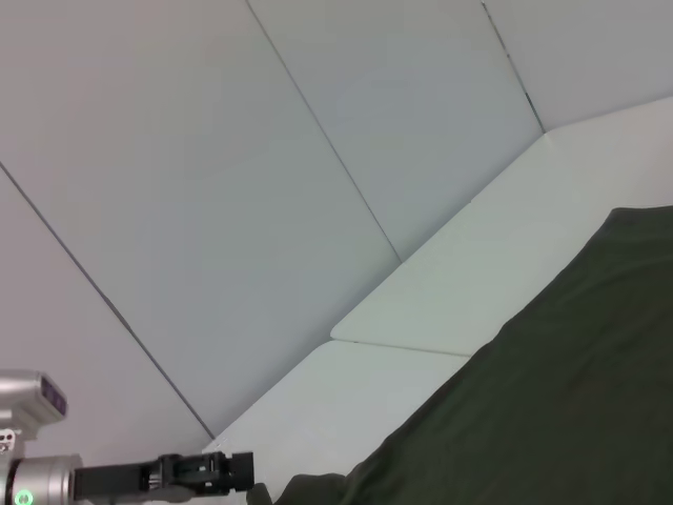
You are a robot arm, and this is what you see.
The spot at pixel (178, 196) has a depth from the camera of 79.4 cm.
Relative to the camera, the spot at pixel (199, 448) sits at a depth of 80.1 cm.
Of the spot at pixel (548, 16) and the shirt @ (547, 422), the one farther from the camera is the spot at pixel (548, 16).
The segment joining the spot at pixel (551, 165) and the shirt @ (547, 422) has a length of 55.6 cm.
